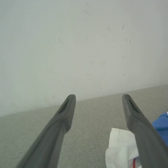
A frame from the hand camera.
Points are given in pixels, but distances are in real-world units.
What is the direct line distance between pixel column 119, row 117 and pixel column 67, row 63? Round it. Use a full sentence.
The direct distance between pixel column 119, row 117 and pixel column 67, row 63 works out to 0.32 m.
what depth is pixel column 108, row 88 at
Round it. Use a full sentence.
Looking through the camera, pixel column 108, row 88 is about 0.59 m away.
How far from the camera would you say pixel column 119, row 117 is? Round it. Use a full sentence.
The camera is separated from pixel column 119, row 117 by 0.32 m.
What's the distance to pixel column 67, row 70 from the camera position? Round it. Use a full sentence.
The distance from the camera to pixel column 67, row 70 is 0.53 m.
